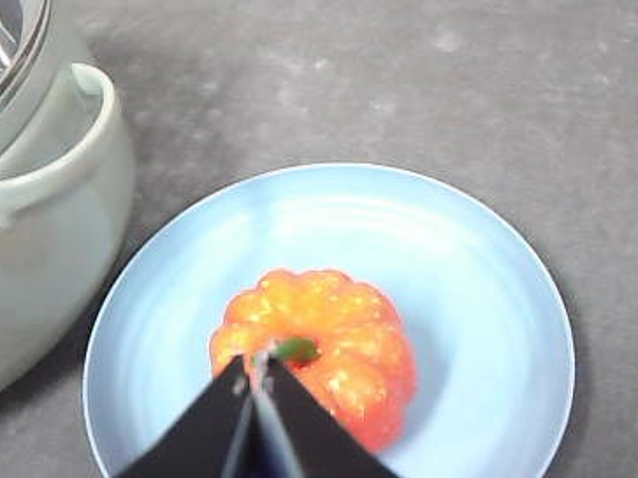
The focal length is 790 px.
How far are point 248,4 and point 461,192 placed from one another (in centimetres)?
23.6

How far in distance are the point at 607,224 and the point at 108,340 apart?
234mm

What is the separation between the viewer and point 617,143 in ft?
1.34

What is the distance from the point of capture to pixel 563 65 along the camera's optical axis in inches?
17.61

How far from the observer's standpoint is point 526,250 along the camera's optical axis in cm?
34.4

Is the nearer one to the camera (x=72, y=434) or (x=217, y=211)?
(x=72, y=434)

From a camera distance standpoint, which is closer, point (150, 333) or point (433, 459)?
point (433, 459)

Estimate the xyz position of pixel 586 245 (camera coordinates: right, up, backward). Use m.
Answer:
(0.121, -0.003, -0.373)

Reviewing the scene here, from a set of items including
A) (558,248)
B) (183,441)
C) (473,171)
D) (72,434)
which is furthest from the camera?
(473,171)

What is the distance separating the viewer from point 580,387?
1.086ft

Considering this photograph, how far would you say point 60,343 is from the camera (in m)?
0.37

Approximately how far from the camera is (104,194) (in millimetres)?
342

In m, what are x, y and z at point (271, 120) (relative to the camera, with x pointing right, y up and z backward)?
(-0.027, 0.068, -0.452)

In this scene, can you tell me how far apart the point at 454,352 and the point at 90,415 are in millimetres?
155

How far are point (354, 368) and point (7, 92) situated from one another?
0.16m

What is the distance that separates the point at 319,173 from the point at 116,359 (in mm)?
131

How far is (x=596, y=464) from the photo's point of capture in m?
0.31

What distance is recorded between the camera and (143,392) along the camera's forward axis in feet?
1.13

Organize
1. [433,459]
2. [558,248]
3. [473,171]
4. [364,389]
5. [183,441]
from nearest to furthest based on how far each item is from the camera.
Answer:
[183,441]
[364,389]
[433,459]
[558,248]
[473,171]

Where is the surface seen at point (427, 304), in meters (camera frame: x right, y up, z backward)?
(0.048, -0.029, -0.360)

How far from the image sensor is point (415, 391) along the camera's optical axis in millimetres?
336

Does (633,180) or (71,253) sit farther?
(633,180)

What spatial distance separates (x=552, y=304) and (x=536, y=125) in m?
0.13
